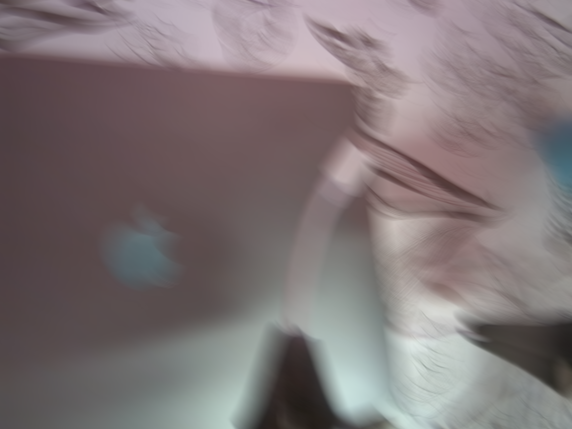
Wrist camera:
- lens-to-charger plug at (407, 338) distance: 173mm
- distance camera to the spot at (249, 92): 164mm
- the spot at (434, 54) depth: 226mm
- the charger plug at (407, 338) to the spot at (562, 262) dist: 204mm
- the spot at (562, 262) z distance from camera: 232mm
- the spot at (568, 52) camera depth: 282mm
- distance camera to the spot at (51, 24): 153mm
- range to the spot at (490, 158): 226mm
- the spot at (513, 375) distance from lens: 200mm
